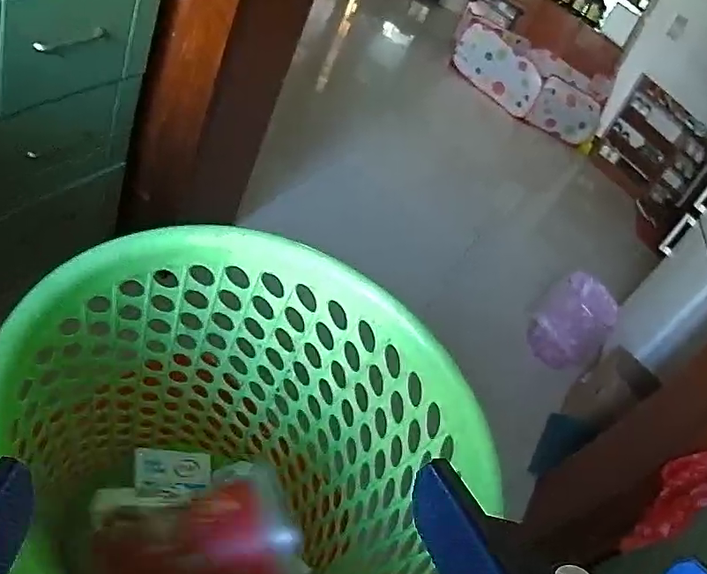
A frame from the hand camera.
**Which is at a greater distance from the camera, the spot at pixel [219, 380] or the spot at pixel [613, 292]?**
the spot at pixel [613, 292]

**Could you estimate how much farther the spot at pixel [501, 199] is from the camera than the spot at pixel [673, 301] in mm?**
891 millimeters

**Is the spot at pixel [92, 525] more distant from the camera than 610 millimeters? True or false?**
false

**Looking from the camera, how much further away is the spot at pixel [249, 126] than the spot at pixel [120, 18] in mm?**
406 millimeters

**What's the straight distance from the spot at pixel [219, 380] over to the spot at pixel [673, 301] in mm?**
1620 millimeters

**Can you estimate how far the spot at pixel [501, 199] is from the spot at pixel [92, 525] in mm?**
2352 millimeters

